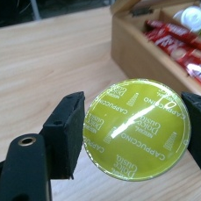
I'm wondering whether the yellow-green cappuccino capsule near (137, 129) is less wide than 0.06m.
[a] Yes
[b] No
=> [a] Yes
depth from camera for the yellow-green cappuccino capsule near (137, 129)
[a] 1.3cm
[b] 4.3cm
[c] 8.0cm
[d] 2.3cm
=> [c] 8.0cm
